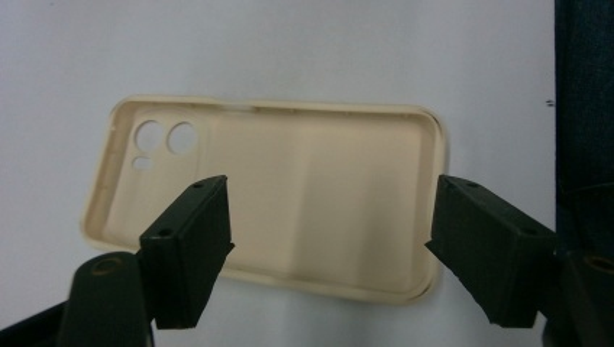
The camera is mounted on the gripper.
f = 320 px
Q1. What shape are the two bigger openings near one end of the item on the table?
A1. The two bigger openings are round.

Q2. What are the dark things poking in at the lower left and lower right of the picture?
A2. They are the fingers of the gripper.

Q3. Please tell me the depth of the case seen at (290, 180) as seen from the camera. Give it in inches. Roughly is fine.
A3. 6 in

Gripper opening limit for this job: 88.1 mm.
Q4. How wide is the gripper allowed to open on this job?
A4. 88.1 mm

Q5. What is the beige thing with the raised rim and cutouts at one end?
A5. A phone case

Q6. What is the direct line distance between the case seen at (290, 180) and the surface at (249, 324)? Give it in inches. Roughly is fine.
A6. 3 in

